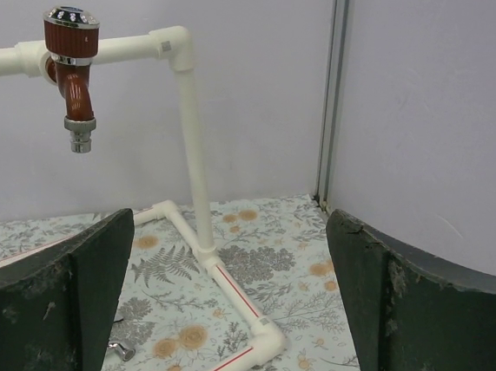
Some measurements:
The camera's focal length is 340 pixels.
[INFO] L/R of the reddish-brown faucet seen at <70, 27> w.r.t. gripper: left
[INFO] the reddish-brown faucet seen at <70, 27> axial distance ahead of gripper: 15.6 cm
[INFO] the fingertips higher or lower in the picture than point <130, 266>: higher
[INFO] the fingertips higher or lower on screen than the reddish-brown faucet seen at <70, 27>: lower
